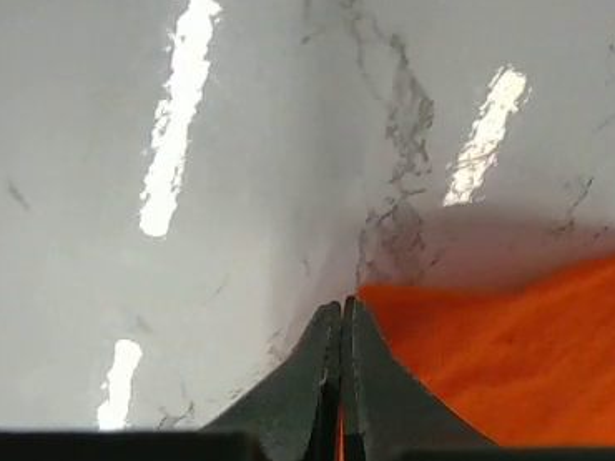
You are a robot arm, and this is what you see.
Please estimate how far point (110, 212) lies from point (172, 92). (Unit: millimeters) Just the number.

36

Please estimate how far point (182, 70) lies from point (358, 376). (Unit: millimeters) Just the number.

84

Please estimate how far point (439, 57) lies from point (52, 337). (Unit: millimeters) Just the number.

129

Find the difference in distance from the camera, point (265, 212) versus point (358, 376). (Unit: millimeters) Just the number.

68

Tell me how far into the scene point (172, 92) sits, measured from the camera. (Unit: millimeters) Just the number.

150

Depth-wise, how much farther is point (52, 337) than point (182, 70)? (Unit: millimeters) Just the number.

39

i need the depth for point (110, 212)
(Unit: millimeters) Just the number.

166

